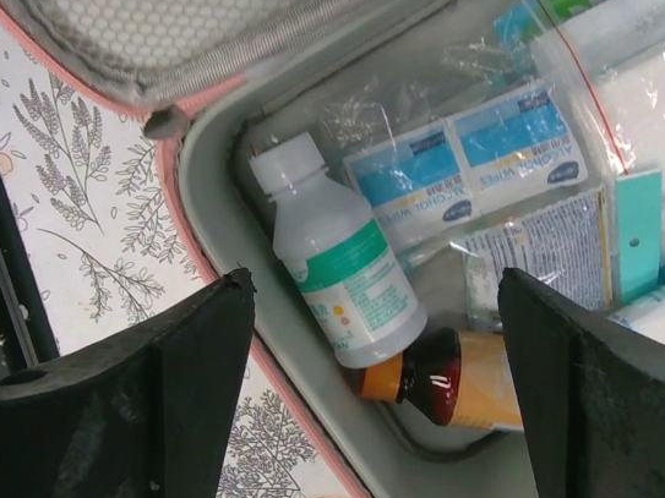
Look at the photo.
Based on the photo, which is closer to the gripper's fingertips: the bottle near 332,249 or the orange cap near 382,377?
the bottle
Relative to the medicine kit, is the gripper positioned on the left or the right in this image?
left
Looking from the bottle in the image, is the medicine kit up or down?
up
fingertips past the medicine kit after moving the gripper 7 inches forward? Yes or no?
yes
